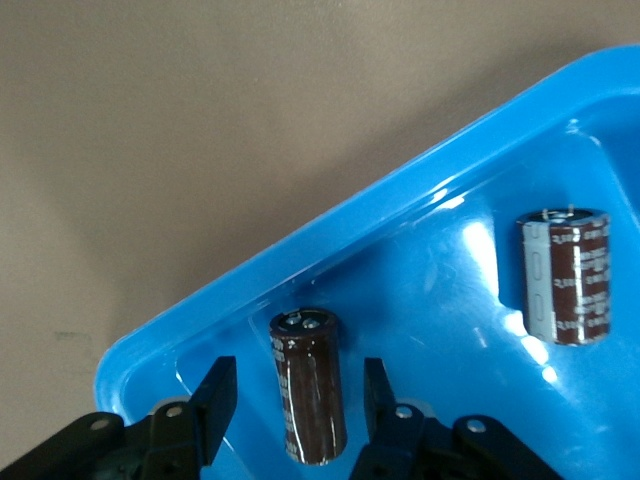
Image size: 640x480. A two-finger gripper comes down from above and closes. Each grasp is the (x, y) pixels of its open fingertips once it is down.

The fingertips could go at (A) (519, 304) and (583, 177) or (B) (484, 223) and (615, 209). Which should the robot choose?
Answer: B

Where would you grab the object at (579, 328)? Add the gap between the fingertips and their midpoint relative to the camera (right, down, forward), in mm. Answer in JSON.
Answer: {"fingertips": [[486, 276], [620, 258]], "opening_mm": 50, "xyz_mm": [91, 9, 153]}

